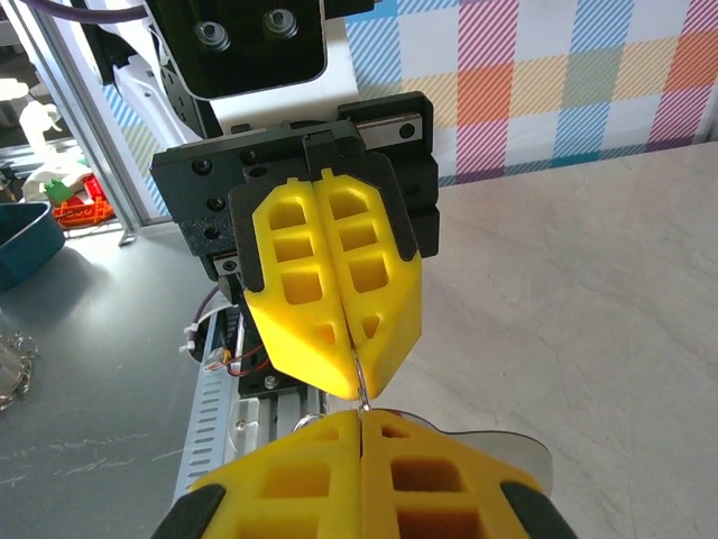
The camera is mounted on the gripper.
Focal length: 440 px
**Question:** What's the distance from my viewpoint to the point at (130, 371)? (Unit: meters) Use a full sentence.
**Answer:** From the lens, the point at (130, 371) is about 0.490 m away.

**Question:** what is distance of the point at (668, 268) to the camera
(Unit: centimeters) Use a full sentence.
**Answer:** Along the camera's viewing axis, the point at (668, 268) is 50.9 cm out.

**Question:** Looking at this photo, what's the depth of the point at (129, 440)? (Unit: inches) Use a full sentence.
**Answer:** Measured from the camera, the point at (129, 440) is 16.5 in away.

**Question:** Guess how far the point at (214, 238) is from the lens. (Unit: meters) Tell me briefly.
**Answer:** The point at (214, 238) is at a depth of 0.166 m.

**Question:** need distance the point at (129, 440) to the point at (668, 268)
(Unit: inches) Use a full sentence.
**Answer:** The actual distance between the point at (129, 440) and the point at (668, 268) is close to 24.1 in.

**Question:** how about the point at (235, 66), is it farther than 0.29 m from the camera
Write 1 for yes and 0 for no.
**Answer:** 0

